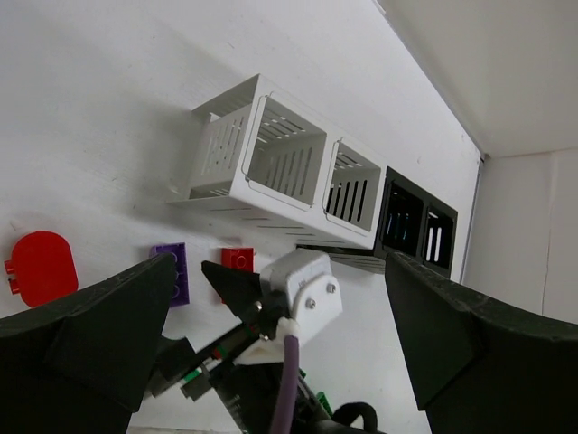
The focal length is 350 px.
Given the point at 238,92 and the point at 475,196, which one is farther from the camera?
the point at 475,196

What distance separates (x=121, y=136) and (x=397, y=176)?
302mm

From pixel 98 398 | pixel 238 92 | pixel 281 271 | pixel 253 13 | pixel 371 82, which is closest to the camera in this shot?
pixel 98 398

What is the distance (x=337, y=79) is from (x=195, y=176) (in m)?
0.30

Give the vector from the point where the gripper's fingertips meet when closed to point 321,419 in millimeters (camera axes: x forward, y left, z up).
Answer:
(51, -23, -97)

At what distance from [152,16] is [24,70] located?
0.14 metres

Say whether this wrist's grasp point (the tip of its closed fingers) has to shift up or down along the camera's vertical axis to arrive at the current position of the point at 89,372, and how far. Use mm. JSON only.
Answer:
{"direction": "down", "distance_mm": 22}

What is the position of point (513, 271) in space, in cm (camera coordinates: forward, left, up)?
(81.8, -51.9, -11.6)

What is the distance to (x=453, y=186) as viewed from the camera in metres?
0.80

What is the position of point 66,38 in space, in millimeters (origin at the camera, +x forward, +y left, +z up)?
(310, 199, 162)

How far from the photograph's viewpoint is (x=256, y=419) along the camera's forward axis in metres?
0.23

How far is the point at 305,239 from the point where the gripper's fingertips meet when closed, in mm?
265

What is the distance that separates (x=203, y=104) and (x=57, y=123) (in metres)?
0.13

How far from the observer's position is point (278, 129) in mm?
354

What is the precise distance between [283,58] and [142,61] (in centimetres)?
19.3

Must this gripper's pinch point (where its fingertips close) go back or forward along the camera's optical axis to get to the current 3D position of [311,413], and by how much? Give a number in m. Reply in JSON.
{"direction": "forward", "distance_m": 0.074}

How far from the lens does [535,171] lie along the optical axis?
877mm

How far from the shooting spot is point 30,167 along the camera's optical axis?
0.956ft

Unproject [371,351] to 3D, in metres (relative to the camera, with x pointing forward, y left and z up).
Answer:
(0.590, -0.134, -0.216)

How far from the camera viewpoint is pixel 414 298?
11.4 cm

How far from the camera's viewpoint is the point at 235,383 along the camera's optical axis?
23.3cm

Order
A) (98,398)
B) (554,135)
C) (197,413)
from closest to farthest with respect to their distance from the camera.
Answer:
(98,398) < (197,413) < (554,135)

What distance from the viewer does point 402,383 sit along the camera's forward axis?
0.65 m

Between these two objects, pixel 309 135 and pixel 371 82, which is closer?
pixel 309 135

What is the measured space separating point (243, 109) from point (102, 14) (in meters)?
0.17

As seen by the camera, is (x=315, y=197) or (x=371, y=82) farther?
(x=371, y=82)

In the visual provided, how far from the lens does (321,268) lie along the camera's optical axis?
209mm
